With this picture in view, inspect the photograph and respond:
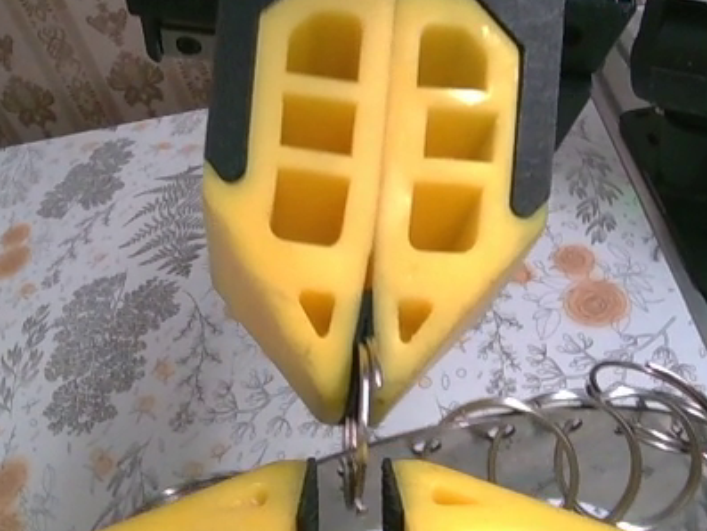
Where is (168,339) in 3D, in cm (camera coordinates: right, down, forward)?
(-13.6, 5.4, 50.6)

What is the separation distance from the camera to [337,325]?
0.318ft

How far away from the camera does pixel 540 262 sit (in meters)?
0.482

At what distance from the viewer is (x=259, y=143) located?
0.098 m

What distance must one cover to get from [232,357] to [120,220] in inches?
8.83

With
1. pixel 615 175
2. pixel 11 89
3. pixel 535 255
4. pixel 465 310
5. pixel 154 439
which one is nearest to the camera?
pixel 465 310

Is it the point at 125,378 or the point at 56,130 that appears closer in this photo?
the point at 125,378

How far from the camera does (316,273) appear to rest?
3.81 inches

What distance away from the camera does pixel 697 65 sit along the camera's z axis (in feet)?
1.298

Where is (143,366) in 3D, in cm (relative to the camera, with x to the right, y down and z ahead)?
(-15.0, 7.1, 49.2)

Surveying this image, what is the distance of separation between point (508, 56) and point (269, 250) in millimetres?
47

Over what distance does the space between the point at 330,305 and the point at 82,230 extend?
0.587m

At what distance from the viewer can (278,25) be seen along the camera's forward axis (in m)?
0.101

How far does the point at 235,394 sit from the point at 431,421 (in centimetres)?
13.1

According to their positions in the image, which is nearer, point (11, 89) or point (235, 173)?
point (235, 173)

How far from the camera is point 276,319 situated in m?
0.097

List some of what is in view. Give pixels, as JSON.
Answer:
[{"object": "keyring", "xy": [652, 424]}]

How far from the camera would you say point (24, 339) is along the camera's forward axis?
0.540m
